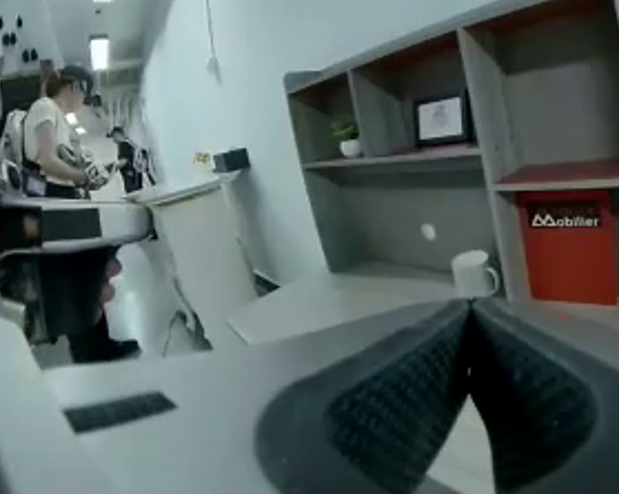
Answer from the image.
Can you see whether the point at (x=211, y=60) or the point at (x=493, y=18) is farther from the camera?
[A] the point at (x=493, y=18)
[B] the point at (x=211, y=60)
B
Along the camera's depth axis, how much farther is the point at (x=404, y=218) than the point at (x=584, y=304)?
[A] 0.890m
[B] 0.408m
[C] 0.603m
B
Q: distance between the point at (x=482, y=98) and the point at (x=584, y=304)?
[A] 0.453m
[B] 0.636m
A
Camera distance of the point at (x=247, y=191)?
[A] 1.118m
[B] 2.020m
B
